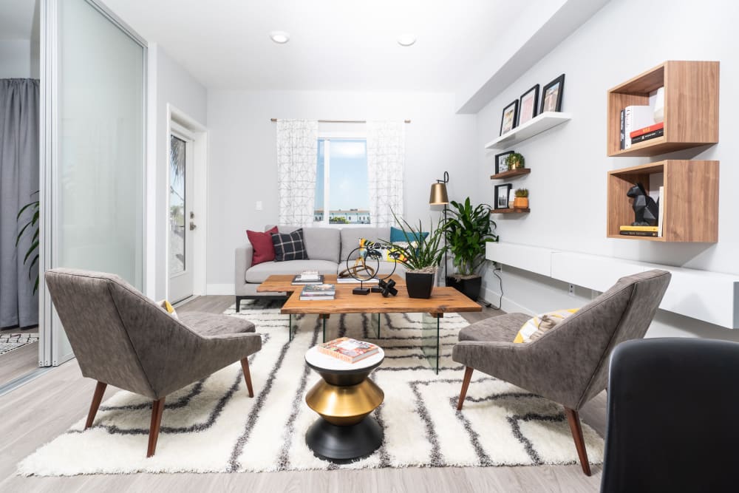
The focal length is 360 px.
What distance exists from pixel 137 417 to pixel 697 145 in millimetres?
2903

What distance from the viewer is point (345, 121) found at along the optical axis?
469 centimetres

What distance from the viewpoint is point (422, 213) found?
4.79 m

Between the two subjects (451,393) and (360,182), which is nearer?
(451,393)

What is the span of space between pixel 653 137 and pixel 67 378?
342 cm

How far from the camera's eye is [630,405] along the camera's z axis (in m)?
0.61

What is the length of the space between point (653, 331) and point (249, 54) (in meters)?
4.05

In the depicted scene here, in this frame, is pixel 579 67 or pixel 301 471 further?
pixel 579 67

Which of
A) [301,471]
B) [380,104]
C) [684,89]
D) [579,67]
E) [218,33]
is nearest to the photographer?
[301,471]

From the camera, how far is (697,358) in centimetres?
61

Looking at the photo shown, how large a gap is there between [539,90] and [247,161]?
11.2ft

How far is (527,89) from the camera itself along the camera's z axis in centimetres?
340

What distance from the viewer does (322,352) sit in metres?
1.52

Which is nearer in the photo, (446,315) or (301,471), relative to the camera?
(301,471)

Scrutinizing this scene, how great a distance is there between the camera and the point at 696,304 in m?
1.56

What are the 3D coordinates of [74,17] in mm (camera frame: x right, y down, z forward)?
(-1997, -1550, 2445)

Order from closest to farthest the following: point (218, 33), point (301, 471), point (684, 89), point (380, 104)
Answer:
point (301, 471) < point (684, 89) < point (218, 33) < point (380, 104)

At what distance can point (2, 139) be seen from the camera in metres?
2.94

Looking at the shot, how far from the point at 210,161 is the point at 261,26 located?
2.02 m

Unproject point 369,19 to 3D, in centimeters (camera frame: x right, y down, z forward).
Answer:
(0, -187, 299)

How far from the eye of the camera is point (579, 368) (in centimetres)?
129

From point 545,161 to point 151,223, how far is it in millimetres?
3593

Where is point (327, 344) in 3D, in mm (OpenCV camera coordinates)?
(-186, 428, 1586)
